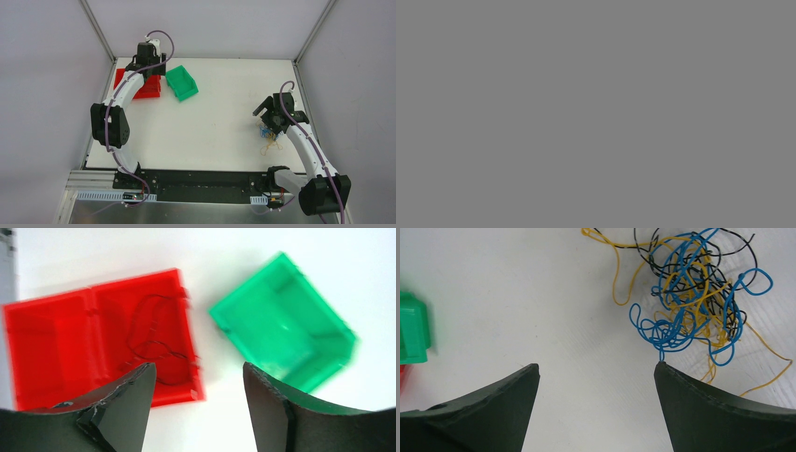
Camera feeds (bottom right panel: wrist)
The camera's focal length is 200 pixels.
How far is the spot at pixel x=705, y=353 from where the picture was taken?

228 mm

How much distance lies between the spot at pixel x=623, y=323 and the smooth white table at x=540, y=297, point to point?

123 mm

The spot at pixel x=425, y=347 is it farther from camera than the smooth white table at x=540, y=297?

Yes

Please give distance of the spot at pixel x=425, y=347 from the spot at pixel x=705, y=353.

493 mm

